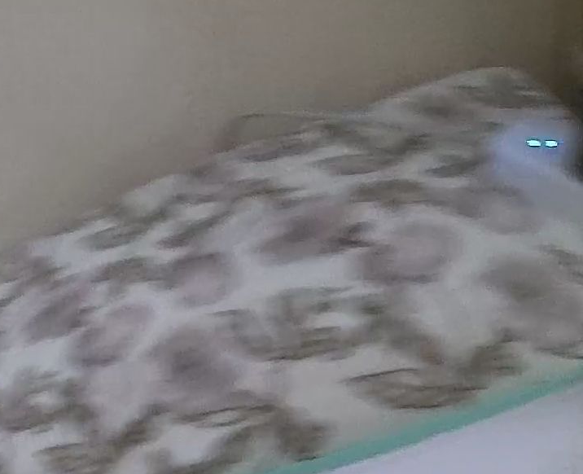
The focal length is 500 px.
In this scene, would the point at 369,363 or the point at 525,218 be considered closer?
the point at 369,363

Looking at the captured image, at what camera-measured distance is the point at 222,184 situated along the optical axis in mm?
430

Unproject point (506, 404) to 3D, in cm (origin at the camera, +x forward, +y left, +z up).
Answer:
(22.3, -10.9, -7.7)

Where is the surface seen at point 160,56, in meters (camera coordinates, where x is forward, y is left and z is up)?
(0.429, 0.112, 0.170)

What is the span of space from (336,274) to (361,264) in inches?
0.72

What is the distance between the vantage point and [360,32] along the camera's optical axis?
0.45 meters

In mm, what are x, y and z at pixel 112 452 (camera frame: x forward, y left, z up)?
(282, 114, -133)

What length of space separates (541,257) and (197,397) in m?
0.24

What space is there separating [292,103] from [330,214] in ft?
0.53

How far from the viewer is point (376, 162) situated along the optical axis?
1.311 feet

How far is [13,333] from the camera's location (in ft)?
1.27

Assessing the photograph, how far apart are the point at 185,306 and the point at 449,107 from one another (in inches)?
11.29

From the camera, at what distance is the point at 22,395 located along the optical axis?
1.103 feet

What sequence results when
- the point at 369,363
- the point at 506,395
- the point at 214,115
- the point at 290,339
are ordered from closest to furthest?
the point at 506,395
the point at 369,363
the point at 290,339
the point at 214,115

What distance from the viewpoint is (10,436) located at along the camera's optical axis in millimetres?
312

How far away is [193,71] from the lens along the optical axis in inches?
17.49

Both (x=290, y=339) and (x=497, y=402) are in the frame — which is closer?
(x=497, y=402)

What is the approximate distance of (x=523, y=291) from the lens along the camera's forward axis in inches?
11.34

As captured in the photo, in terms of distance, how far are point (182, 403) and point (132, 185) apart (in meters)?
0.28

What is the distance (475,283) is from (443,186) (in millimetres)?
91

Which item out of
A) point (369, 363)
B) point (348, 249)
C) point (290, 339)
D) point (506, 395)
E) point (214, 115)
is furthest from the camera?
point (214, 115)

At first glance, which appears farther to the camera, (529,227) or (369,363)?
(529,227)

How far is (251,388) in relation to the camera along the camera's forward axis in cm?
28.9
